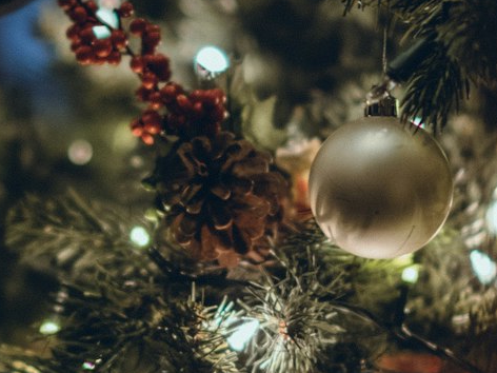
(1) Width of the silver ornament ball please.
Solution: About 5.8 centimetres.
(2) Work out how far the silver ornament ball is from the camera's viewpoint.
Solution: 47.0 centimetres or so.
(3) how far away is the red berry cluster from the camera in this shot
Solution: I'd estimate 55.6 centimetres.
